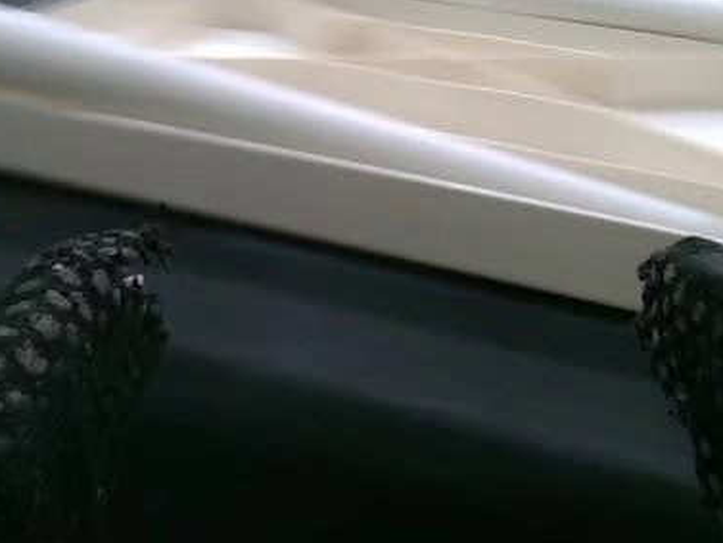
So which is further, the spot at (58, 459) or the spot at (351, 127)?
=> The spot at (351, 127)
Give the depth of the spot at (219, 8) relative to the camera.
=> 17.9 inches
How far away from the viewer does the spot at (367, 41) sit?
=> 17.0 inches
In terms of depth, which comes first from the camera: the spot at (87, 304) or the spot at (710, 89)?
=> The spot at (87, 304)
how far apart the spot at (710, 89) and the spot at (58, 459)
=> 15.9 inches
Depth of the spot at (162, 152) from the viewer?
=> 9.8 inches
